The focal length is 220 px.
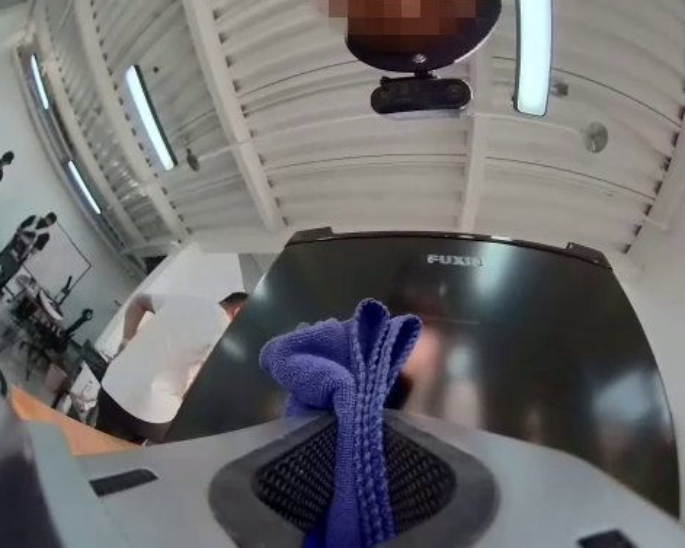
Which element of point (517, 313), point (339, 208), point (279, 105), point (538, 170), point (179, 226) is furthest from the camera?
point (179, 226)

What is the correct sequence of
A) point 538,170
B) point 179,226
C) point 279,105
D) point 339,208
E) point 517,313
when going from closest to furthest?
point 517,313
point 538,170
point 279,105
point 339,208
point 179,226

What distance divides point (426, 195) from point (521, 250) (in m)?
1.904

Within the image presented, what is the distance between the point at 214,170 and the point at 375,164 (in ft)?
6.025

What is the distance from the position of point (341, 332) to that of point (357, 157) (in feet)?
6.601

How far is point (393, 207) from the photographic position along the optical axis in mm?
2043

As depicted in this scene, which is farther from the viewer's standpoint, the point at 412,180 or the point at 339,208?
the point at 339,208

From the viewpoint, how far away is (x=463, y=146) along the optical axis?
4.822ft

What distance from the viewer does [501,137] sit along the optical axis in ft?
4.299

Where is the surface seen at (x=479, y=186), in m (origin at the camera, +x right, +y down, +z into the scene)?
(1.005, -0.680, 1.445)

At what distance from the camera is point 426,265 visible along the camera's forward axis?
0.185 metres

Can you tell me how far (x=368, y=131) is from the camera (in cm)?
164.7

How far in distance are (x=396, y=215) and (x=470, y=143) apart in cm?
93.5

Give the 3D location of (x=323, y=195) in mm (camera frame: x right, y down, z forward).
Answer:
(-192, -788, 2181)

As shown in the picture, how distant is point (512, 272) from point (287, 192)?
239.3cm

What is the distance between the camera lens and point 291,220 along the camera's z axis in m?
2.509

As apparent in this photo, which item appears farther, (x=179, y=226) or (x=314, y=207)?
(x=179, y=226)

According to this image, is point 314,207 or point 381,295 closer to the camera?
point 381,295

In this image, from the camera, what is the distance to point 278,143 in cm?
191.3

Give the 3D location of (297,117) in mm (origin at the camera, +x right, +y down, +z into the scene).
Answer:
(-395, -1344, 1703)

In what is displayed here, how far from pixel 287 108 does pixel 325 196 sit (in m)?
0.879

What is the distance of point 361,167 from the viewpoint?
187.7cm

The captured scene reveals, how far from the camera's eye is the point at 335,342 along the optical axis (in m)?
0.109
